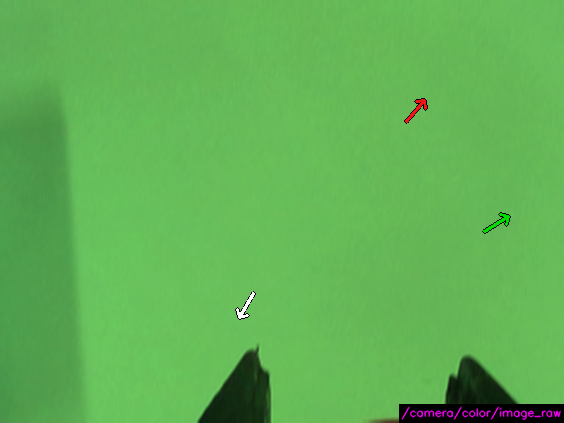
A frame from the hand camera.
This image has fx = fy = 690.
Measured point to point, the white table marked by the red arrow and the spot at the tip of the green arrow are 10.4cm apart.
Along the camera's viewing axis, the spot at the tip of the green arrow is 34.7cm out.
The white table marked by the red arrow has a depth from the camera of 41.8cm.
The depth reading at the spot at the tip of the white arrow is 32.1cm.
